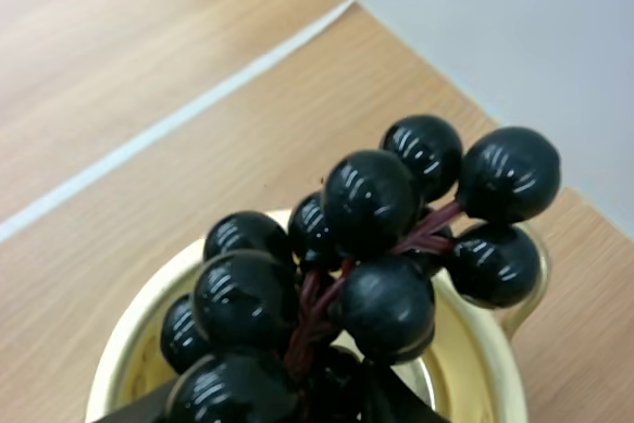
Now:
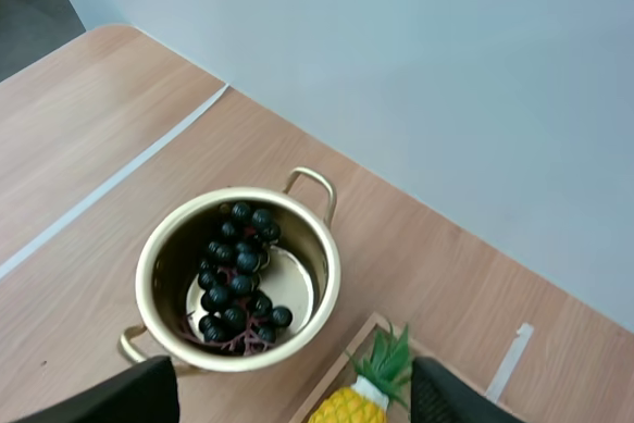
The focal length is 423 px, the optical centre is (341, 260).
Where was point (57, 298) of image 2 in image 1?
[18, 325]
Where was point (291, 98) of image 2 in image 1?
[465, 33]
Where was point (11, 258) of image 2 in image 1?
out of view
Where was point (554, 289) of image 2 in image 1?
out of view
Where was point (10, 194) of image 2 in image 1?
[0, 135]
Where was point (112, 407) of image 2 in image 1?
on the gripper
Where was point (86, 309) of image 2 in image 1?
[55, 356]
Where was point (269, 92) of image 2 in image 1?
[422, 19]
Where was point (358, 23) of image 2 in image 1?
out of view
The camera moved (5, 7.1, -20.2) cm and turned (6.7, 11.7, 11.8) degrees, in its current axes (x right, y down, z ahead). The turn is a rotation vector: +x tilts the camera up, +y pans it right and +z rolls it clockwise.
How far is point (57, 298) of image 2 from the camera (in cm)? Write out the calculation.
In image 1: (18, 325)
Lens distortion: small
Corrected for the turn = (18, 325) rotated by (-6.7, -11.7, -11.8) degrees = (-131, 489)
Disparity in y = 489 − 298 = 191 px
Pixels from centre = 489 − 260 = 229 px
Depth = (focal length × move down − pixels from centre × move ahead) / disparity = (423 × 7.1 − 229 × (-20.2)) / 191 = (3003.3 − (-4625.8)) / 191 = 7629.1 / 191 = 39.9 cm
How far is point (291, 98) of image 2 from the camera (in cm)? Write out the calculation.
In image 1: (465, 33)
Lens distortion: small
Corrected for the turn = (465, 33) rotated by (-6.7, -11.7, -11.8) degrees = (332, 88)
Disparity in x = 332 − 291 = 41 px
Pixels from centre = 332 − 341 = -9 px
Depth = (focal length × move right − pixels from centre × move ahead) / disparity = (423 × 5 − (-9) × (-20.2)) / 41 = (2115 − 181.8) / 41 = 1933.2 / 41 = 47.2 cm
